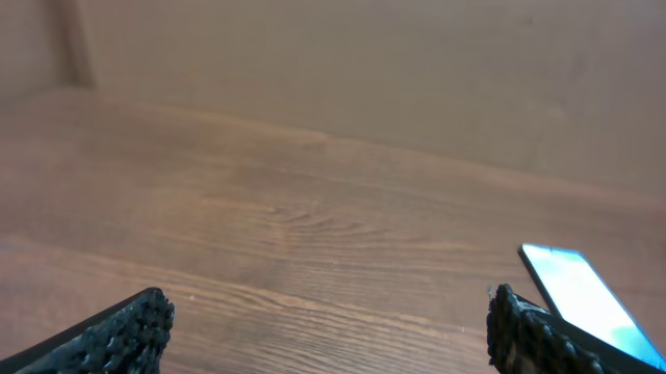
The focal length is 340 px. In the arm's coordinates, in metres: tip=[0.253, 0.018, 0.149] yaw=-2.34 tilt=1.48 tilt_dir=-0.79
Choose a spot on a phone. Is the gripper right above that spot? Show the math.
Phone: at (581, 300)
Where the gripper would land: below the picture
Gap right in the picture ≈ 0.278 m
Gap up in the picture ≈ 0.163 m
Picture right, in the arm's axes = (cos(yaw), sin(yaw)) = (cos(-2.34), sin(-2.34)) = (-0.696, -0.718)
Picture up, in the arm's axes = (-sin(yaw), cos(yaw)) = (0.718, -0.696)
Move = gap right · picture right + gap up · picture up = 0.278 · (-0.696, -0.718) + 0.163 · (0.718, -0.696) = (-0.076, -0.313) m
New position = tip + move = (0.253, 0.018) + (-0.076, -0.313) = (0.177, -0.295) m
Length of the move = √((-0.076)² + (-0.313)²) = 0.322 m
Lined up (within 0.02 m)? 0.322 ≥ 0.02, so no
